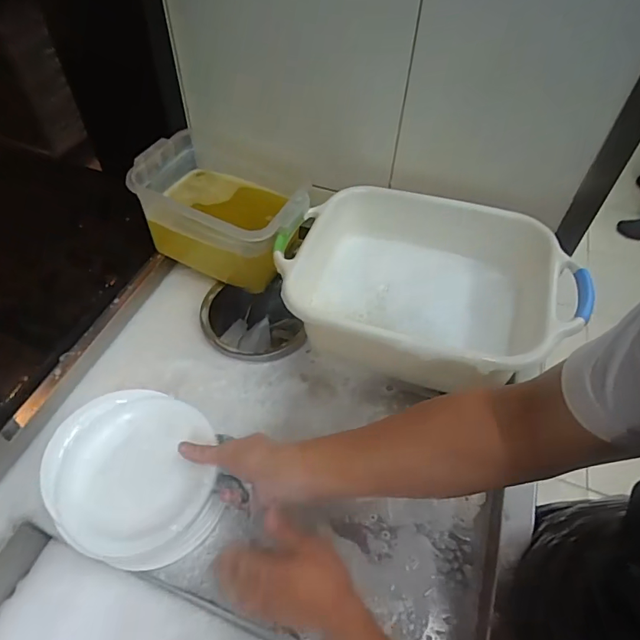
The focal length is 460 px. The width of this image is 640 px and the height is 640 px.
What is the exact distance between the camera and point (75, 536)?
1.691 ft

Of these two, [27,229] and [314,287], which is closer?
[314,287]

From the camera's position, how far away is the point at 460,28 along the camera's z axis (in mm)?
760

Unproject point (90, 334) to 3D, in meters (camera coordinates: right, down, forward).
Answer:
(-0.367, 0.023, 0.744)

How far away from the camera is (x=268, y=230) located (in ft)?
2.32

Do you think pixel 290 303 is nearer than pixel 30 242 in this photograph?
Yes

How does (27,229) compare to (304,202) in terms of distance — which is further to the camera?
(27,229)

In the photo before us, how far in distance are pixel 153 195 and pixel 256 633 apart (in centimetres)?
63.7

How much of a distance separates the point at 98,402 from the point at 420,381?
1.501 feet

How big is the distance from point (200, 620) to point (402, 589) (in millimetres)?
270

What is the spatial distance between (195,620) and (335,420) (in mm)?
319

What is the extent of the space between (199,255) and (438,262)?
0.41m

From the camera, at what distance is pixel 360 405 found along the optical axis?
71.0 cm

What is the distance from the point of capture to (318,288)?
2.367 feet

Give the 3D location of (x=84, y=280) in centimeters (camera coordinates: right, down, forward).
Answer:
(-38.8, -6.5, 76.6)

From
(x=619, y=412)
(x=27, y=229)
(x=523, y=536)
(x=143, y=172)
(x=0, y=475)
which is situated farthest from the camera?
(x=27, y=229)

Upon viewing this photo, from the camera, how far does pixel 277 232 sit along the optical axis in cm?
72.0

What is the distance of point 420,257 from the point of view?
2.611ft

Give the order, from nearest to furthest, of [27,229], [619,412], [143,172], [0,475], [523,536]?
[619,412] → [523,536] → [0,475] → [143,172] → [27,229]

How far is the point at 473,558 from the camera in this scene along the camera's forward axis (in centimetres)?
57.5

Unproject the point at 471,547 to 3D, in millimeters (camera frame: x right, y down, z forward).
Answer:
(190, 285, 585)

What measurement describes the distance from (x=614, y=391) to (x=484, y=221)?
502 millimetres

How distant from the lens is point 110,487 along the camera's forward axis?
0.55 meters
